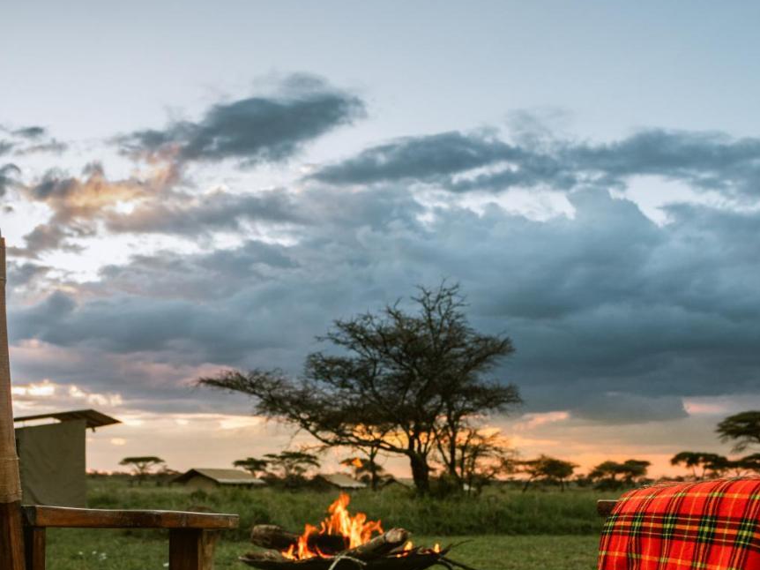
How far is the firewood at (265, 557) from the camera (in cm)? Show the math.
Edge pixels: (239, 559), (288, 558)
True size ≈ 26.2 cm
Apparent size = √((288 - 239)² + (559 - 558)²) = 49 px
Focal length ≈ 890 px
Distance from the camera = focal length × true size / apparent size = 890 × 26.2 / 49 = 475.9 cm
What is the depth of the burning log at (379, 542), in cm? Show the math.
Edge pixels: (352, 557), (406, 530)
True size ≈ 31.9 cm
Apparent size = √((406 - 352)² + (557 - 530)²) = 60 px
Distance from the camera = focal length × true size / apparent size = 890 × 31.9 / 60 = 473.2 cm
